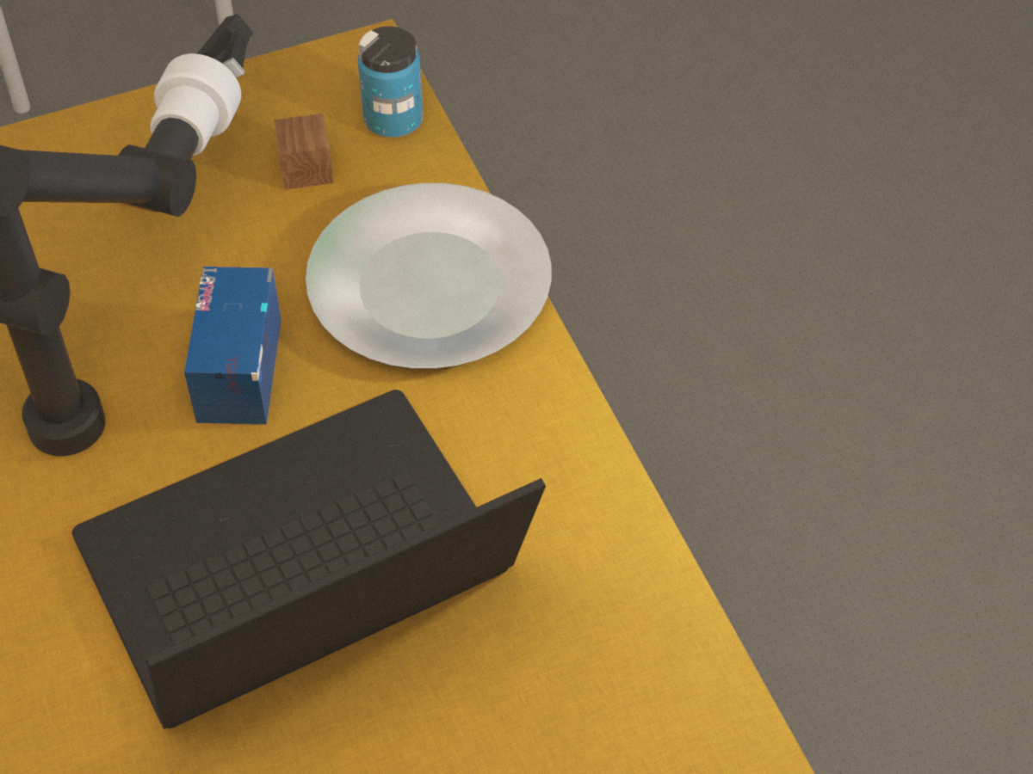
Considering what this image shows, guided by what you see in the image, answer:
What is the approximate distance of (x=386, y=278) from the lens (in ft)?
6.102

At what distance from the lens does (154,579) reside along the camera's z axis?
1631 millimetres

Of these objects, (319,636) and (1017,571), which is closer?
(319,636)

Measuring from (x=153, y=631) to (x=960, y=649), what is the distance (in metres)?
1.280

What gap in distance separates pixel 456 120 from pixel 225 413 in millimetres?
1453

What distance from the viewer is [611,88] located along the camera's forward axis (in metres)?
3.145

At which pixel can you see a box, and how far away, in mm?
(233,346), 1707 mm

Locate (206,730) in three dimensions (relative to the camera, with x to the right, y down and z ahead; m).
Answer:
(-0.267, 0.296, 1.552)

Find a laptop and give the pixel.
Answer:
[287, 543]

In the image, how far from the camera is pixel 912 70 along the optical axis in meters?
3.170

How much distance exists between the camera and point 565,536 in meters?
1.672

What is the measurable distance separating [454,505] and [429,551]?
0.224 m

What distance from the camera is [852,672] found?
2.447 meters

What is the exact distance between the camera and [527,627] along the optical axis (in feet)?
5.293

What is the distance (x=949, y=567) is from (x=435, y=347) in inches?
41.83

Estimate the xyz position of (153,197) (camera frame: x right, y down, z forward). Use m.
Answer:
(-0.342, -0.179, 1.696)

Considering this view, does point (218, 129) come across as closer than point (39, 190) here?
No

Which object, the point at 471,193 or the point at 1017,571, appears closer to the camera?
the point at 471,193

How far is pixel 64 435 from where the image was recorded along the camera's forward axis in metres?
1.703
